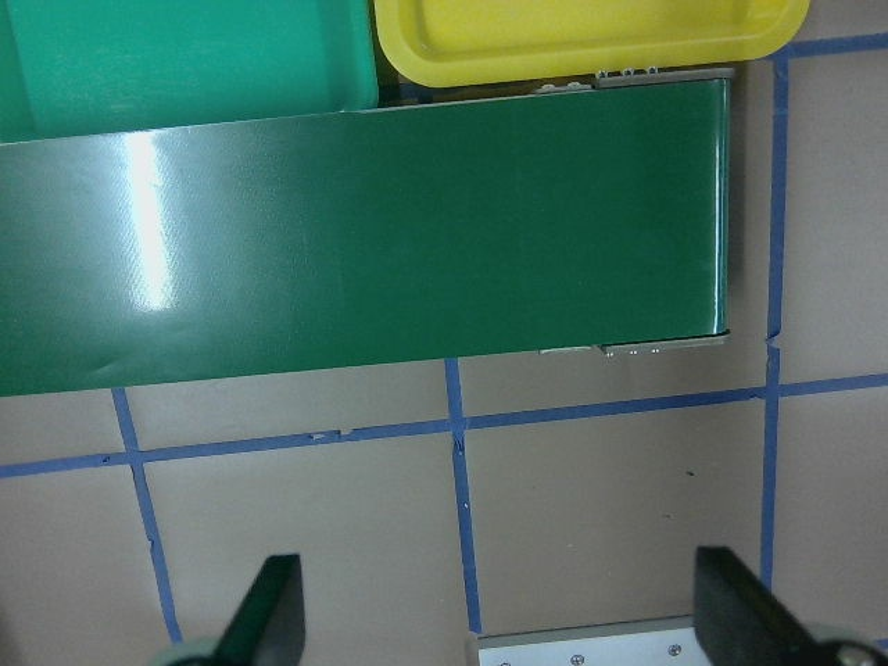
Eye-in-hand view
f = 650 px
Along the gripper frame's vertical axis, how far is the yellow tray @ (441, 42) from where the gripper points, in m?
0.216 m up.
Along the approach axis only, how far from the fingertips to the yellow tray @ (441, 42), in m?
0.282 m.
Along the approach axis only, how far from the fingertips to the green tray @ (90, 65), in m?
0.280 m.
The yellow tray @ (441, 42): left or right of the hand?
Left.
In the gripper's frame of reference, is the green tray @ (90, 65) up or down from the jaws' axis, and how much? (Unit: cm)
20.2 cm up.
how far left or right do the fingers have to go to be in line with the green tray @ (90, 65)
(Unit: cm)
24.4 cm left.
